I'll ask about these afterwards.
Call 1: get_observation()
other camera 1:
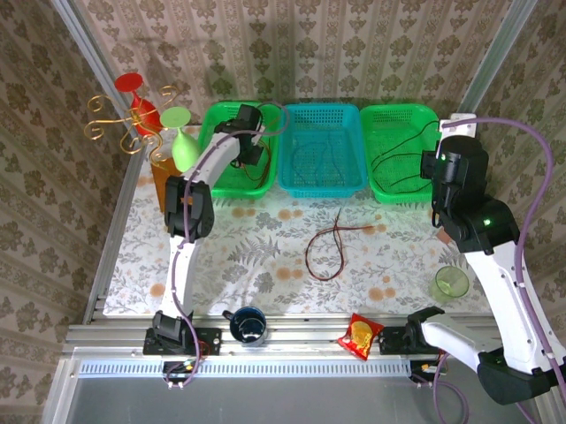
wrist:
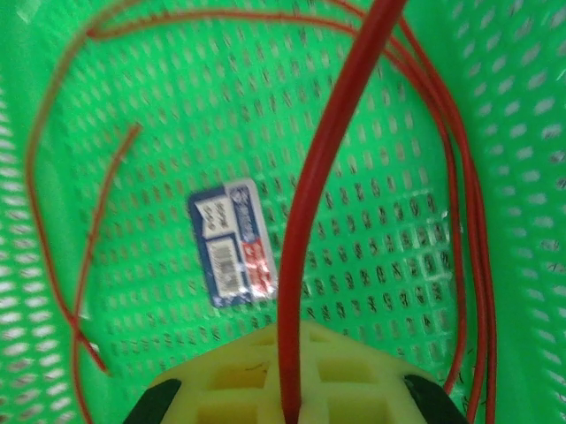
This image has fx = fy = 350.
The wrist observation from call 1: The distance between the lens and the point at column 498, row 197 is 5 inches.
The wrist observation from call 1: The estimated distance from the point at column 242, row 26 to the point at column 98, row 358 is 7 inches.
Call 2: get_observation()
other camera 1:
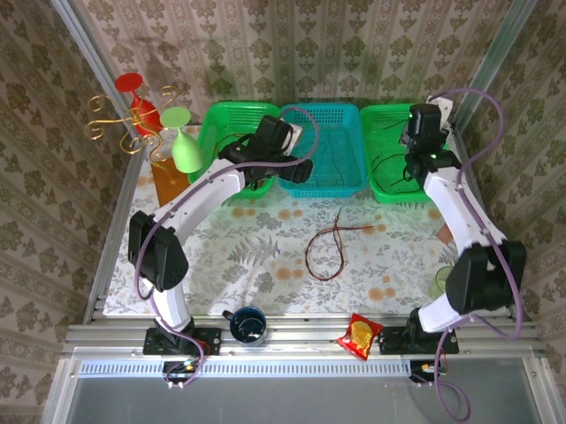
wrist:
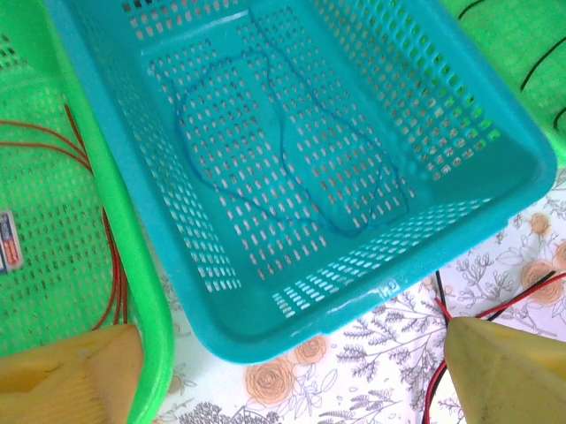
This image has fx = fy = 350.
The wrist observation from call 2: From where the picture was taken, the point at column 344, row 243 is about 12 inches away.
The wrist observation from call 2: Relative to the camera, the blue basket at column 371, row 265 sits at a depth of 9 inches.
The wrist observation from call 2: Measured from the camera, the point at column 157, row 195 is 9 inches away.
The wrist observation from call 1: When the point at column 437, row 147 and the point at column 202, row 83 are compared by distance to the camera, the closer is the point at column 437, row 147.
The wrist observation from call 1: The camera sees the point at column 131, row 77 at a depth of 7 inches.
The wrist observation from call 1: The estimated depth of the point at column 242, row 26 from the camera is 6 inches.
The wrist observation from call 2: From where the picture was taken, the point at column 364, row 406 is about 11 inches away.
